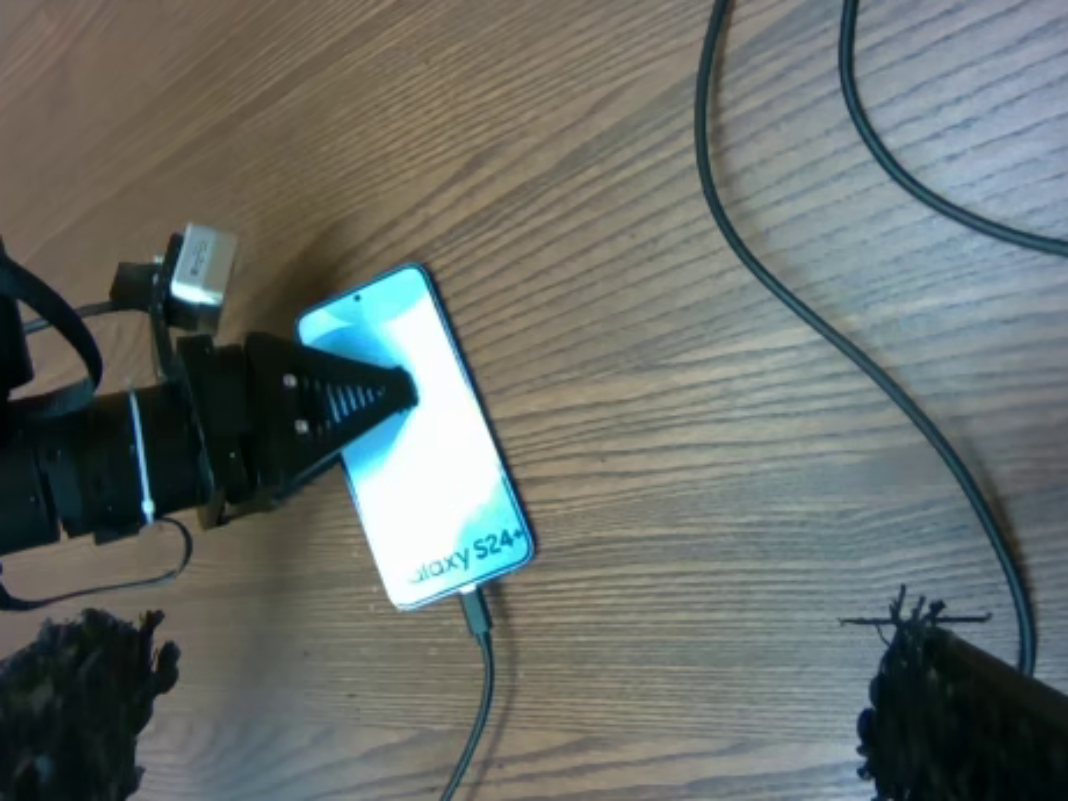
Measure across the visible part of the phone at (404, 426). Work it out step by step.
Actual size ~ 16.1 cm
Opposite edges: (351, 291), (468, 587)
Apparent size = sqrt((468 - 351)**2 + (587 - 291)**2) = 318 px
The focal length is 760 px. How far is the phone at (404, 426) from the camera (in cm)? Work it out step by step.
Distance = focal length * actual size / apparent size = 760 * 16.1 / 318 = 38.5 cm
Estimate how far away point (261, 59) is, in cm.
44.2
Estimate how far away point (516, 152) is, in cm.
35.4
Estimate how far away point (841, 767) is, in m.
0.29
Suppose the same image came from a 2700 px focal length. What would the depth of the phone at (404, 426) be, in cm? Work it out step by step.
Distance = focal length * actual size / apparent size = 2700 * 16.1 / 318 = 136.7 cm
